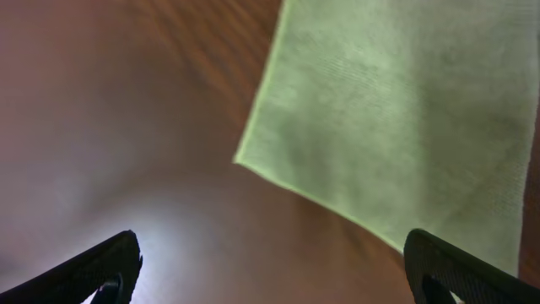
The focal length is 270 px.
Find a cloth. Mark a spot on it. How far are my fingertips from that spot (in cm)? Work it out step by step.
Where the fingertips would meet: pixel (266, 251), depth ≈ 9.5 cm
Cloth: pixel (391, 129), depth ≈ 21.3 cm
Forward = object depth − fingertip depth = 21.3 − 9.5 = 11.8 cm
Right of the fingertips ≈ 9.6 cm
Down from the fingertips ≈ -5.1 cm
Total distance = √(forward² + right² + down²) = √(11.8² + 9.6² + (-5.1)²) = 16.0 cm
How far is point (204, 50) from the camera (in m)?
0.22
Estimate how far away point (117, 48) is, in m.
0.22
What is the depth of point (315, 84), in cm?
21.5
